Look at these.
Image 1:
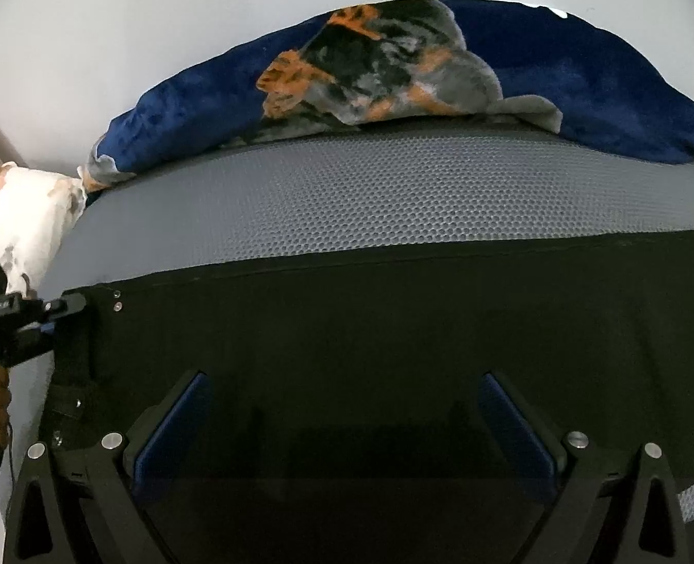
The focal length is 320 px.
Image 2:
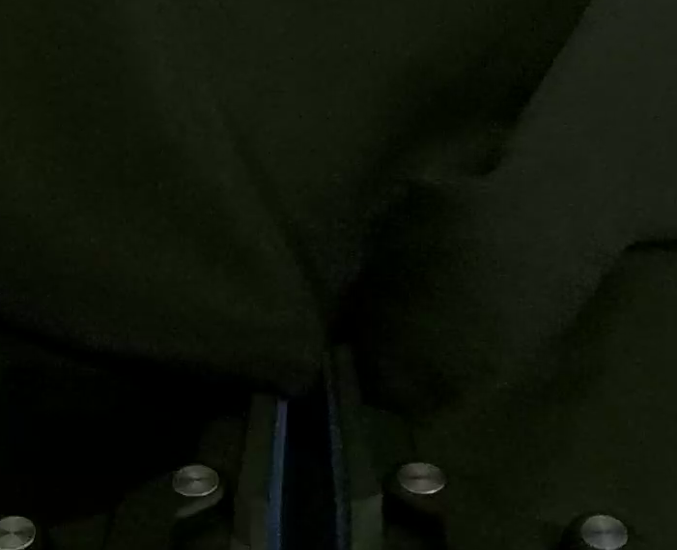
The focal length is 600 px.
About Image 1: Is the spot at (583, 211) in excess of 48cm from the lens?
No.

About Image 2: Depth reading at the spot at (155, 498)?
7.8cm.

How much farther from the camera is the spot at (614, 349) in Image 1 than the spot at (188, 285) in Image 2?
2.6cm.

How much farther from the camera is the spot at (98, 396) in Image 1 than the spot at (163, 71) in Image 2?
6.4cm.

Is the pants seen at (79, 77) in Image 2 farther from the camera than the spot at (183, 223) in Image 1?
No.

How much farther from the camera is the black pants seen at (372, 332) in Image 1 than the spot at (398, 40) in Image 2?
4.5cm.

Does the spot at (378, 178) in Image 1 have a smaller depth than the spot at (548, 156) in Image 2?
No.

